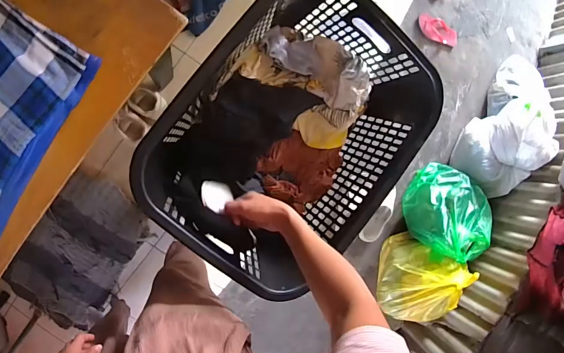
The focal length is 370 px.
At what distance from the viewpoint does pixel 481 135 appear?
129.8 cm

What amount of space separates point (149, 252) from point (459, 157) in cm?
120.7

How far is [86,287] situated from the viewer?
1127 mm

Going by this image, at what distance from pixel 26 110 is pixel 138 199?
0.773 ft

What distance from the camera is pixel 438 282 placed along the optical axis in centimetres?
119.6

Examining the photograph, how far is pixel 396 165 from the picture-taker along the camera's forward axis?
69.5 cm

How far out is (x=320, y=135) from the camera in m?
0.812

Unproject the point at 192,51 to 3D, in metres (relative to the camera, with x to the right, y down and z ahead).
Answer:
(-0.282, -0.398, 1.113)

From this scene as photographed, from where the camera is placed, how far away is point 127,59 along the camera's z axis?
43.7 cm

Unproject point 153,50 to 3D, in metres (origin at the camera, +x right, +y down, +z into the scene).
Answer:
(-0.166, -0.163, 0.445)

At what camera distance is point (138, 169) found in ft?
1.842

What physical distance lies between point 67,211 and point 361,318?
3.269 feet

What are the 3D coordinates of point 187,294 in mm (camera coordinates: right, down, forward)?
(-167, 229, 669)

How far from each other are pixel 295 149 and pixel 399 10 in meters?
0.862

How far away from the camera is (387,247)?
4.588 feet

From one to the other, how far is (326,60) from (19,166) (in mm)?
642

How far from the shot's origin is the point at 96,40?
419 millimetres
